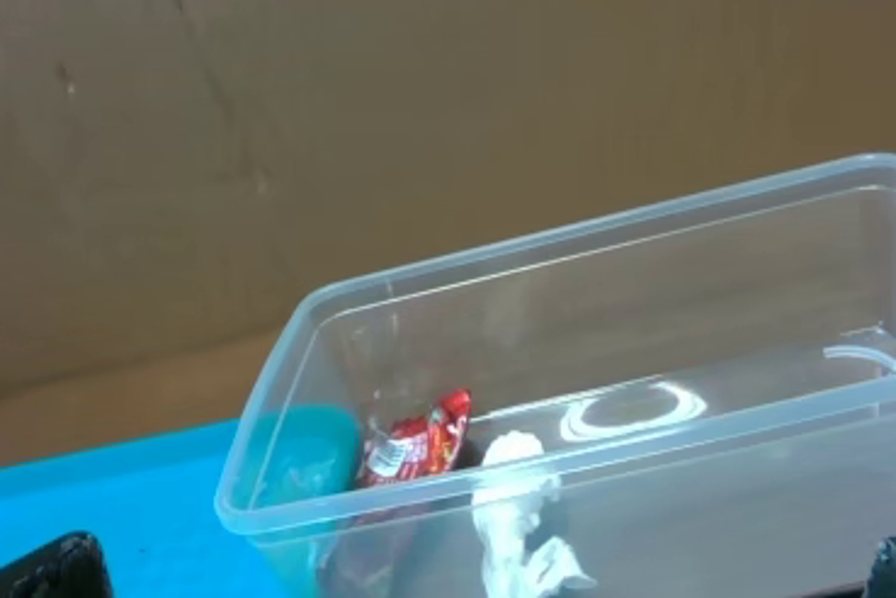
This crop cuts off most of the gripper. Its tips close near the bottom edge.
Q: Along the gripper's pointing direction, how far is the fingertip plane from the white tissue? Use mm.
A: 146
Q: How far laterally do the gripper fingers have to travel to be aligned with the white tissue? Use mm. Count right as positive.
A: +15
Q: How big a vertical shift, in the tool frame, aims the gripper at the white tissue? Use mm. Count up as positive.
A: -145
